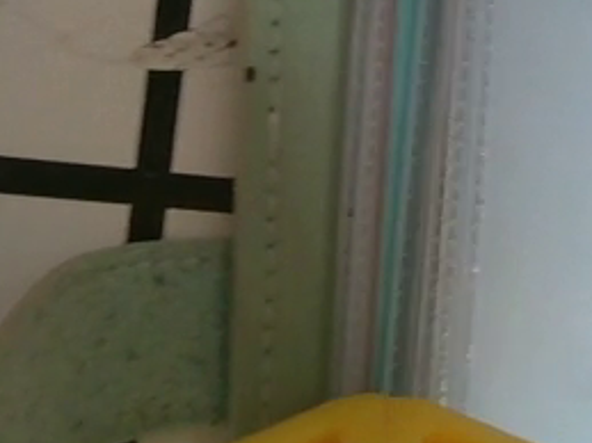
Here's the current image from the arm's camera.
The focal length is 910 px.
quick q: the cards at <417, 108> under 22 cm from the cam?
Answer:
yes
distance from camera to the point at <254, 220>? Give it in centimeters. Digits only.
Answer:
9.9
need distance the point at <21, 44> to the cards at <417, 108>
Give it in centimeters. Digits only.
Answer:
4.1
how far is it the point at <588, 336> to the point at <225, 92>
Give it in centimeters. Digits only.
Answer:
4.9
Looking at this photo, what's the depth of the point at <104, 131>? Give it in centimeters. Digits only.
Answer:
9.7
